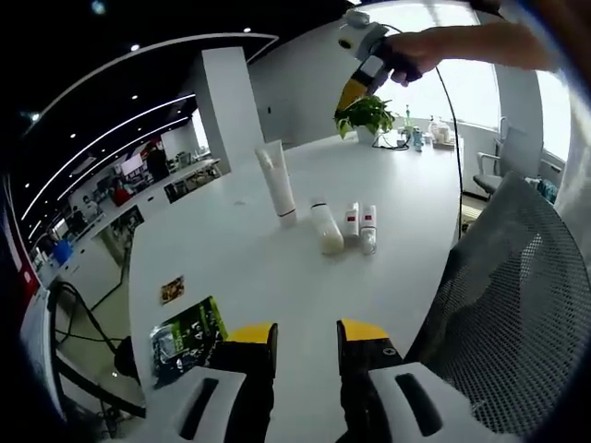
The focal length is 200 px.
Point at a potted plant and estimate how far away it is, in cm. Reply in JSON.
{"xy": [367, 112], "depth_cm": 93.9}
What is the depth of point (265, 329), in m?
0.095
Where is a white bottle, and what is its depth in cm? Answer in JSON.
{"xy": [325, 231], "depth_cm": 32.8}
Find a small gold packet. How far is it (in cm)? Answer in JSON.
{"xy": [172, 289], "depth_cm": 32.6}
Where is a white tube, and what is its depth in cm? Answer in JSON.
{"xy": [276, 180], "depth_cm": 37.7}
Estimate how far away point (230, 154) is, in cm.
251.6
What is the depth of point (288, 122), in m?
3.085
